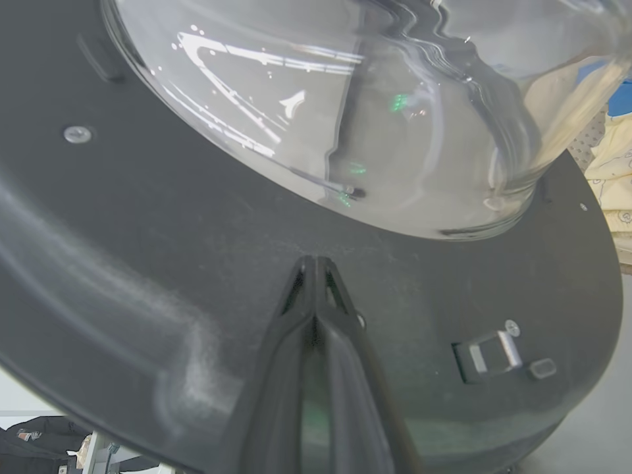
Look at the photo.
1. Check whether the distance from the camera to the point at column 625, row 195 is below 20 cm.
No
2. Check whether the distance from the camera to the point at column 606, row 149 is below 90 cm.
Yes
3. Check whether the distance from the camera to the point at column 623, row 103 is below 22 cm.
No
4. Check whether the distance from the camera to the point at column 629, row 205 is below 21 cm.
No
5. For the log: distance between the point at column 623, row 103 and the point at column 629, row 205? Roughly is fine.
5 in
